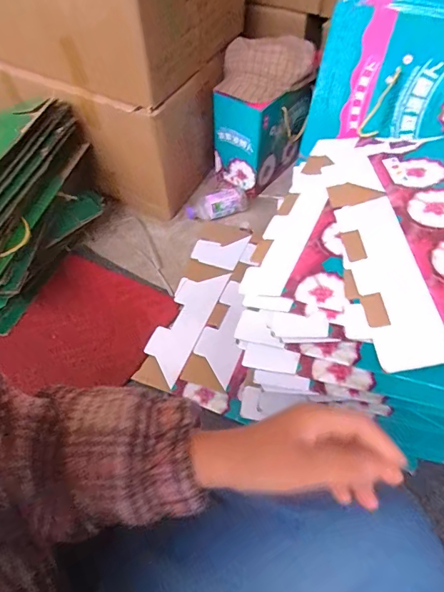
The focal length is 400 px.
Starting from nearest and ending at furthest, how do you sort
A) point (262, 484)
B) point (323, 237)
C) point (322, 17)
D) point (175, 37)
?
point (262, 484)
point (323, 237)
point (175, 37)
point (322, 17)

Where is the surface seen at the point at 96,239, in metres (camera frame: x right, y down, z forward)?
(-0.327, -0.148, 1.038)

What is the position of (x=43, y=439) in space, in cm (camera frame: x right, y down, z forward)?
(-13.7, 10.9, 30.4)

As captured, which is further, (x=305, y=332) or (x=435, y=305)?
(x=305, y=332)

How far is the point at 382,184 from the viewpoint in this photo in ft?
2.40

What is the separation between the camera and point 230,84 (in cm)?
94.8

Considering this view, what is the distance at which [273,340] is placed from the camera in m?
0.67

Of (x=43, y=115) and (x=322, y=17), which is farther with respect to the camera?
(x=322, y=17)

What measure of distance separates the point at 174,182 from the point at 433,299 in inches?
29.34

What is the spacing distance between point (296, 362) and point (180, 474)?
39.6cm

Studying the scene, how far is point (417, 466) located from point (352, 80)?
2.667 ft

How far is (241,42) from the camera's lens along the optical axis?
94.6 cm

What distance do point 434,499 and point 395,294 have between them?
369 mm

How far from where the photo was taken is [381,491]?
0.30m

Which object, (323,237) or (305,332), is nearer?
(305,332)

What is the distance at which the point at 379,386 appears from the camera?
59.3 cm

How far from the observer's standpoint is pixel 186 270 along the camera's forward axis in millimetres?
986

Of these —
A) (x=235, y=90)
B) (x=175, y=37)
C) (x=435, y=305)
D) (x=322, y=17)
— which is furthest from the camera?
(x=322, y=17)

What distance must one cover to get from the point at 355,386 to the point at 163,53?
0.73 meters

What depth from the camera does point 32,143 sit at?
825 mm

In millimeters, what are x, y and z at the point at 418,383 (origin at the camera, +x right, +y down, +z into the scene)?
(286, 127, 579)

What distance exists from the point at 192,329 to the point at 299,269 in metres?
0.28

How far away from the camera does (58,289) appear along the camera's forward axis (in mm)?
942
